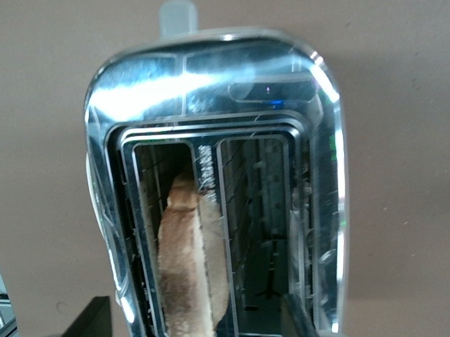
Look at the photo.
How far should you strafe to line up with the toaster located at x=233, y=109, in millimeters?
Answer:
18 millimeters to the right.
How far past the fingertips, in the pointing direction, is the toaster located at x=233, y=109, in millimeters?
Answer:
18 millimeters.
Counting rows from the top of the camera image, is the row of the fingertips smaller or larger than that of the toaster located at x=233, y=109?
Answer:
Larger.
